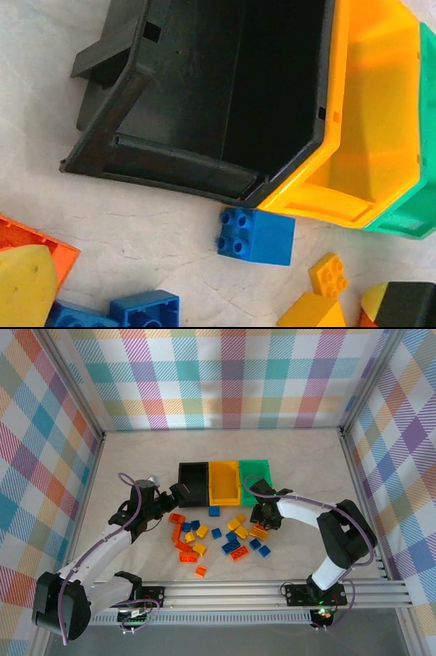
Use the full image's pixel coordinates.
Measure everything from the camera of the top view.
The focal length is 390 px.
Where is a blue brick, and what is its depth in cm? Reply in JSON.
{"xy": [256, 235], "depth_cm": 24.2}
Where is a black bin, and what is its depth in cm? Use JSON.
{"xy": [220, 49], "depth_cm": 27.7}
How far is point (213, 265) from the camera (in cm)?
25.4
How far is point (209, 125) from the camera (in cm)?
26.3
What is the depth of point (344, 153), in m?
0.34
